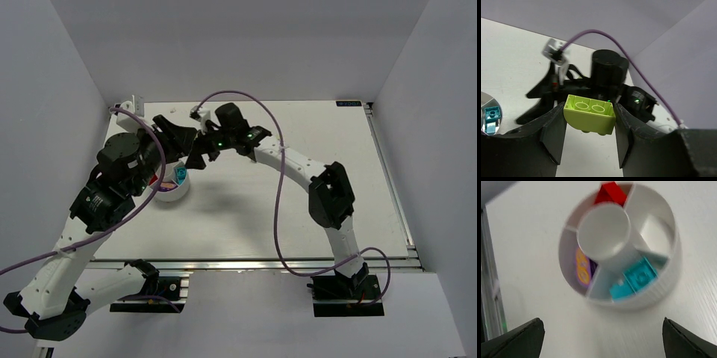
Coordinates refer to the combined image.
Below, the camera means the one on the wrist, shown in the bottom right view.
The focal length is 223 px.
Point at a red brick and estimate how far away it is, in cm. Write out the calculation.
Position in the image: (610, 192)
Endpoints: (598, 192), (625, 193)
Size in pixels = sqrt((625 - 598)^2 + (193 - 192)^2) = 27 px
True size: about 3.2 cm
Distance = focal length * true size / size in pixels = 223 * 3.2 / 27 = 26.4 cm
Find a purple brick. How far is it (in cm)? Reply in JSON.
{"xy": [583, 267], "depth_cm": 27.0}
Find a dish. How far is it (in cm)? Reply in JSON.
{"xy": [659, 290], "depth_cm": 26.2}
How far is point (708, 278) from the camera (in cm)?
30.0
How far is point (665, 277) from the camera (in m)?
0.239
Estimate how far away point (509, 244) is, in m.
0.458
